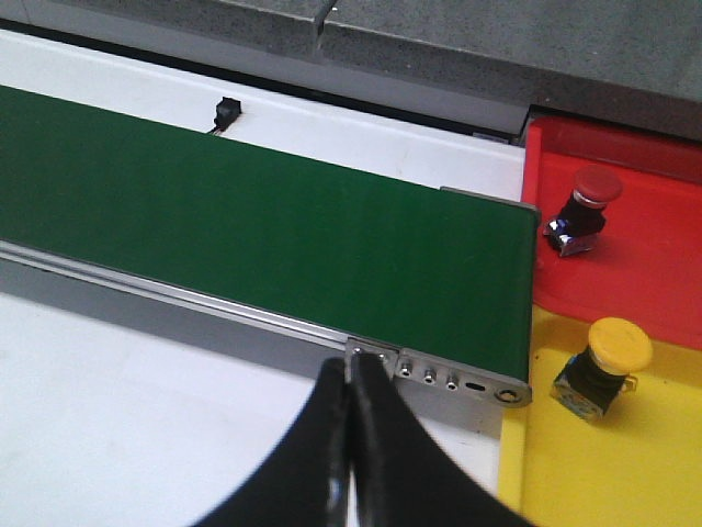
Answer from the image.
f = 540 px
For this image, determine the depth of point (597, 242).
494mm.
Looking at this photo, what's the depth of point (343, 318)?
341mm.
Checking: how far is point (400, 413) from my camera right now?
87mm.
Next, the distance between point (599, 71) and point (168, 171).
396mm.
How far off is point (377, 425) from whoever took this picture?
84mm.
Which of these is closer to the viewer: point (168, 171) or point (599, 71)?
Point (168, 171).
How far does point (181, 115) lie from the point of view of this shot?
573mm.
